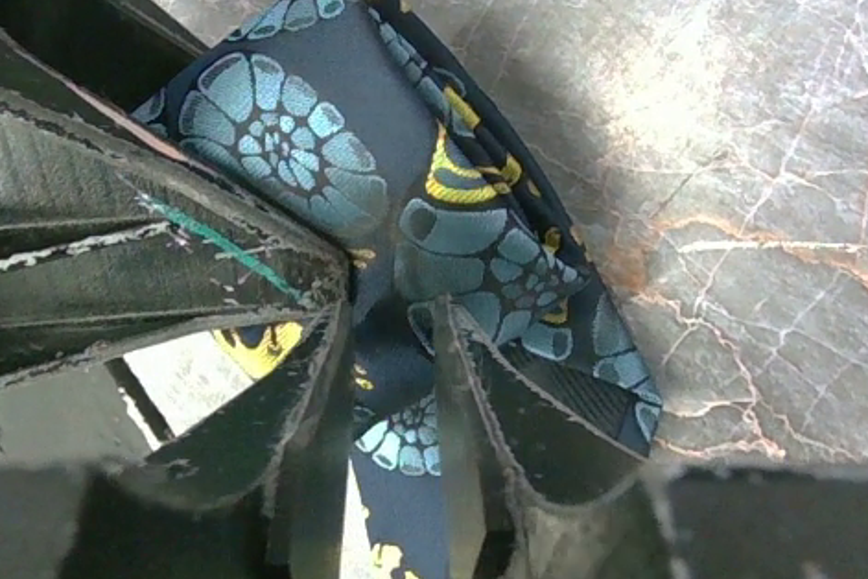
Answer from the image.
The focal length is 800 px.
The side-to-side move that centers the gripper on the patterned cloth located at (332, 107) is 1.0 centimeters left.
